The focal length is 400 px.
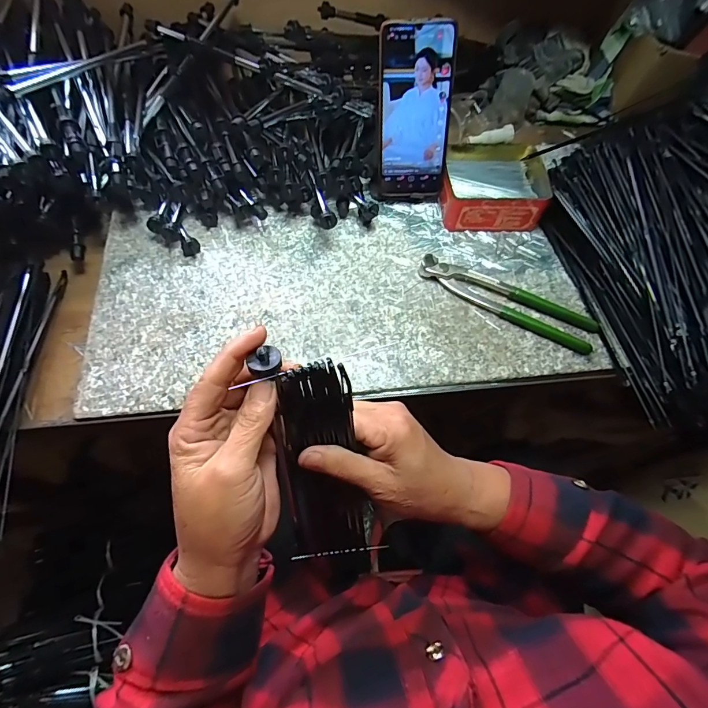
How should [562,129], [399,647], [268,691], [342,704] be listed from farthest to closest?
[562,129]
[268,691]
[399,647]
[342,704]

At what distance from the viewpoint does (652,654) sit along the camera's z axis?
21.0 cm

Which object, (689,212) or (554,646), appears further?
(689,212)

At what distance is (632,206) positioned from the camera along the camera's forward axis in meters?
0.447

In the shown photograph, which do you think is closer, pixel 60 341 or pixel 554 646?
pixel 554 646

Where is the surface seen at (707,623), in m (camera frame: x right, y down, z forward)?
(0.217, 0.166, 0.247)

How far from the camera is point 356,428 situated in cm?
26.6

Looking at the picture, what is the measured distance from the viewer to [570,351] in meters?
0.428

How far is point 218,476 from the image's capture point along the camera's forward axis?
0.209 m

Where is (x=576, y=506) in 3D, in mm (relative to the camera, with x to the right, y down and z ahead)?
(163, 112, 293)

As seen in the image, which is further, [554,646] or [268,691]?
[268,691]

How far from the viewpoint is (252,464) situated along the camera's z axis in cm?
21.9

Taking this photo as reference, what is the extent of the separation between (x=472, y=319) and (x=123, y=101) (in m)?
0.506

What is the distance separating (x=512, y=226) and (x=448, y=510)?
37.0cm

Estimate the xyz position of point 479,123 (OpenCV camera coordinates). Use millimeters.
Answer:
(193, -355, 620)

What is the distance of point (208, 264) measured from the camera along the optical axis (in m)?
0.463

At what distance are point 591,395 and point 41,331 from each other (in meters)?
0.820

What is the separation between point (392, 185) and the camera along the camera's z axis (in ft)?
1.634

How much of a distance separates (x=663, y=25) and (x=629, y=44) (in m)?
0.044

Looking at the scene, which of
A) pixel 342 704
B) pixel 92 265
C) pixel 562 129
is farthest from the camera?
pixel 562 129

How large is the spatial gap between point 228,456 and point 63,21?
2.195ft

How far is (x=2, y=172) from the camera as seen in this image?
392 mm

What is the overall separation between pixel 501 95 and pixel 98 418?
68.2 centimetres
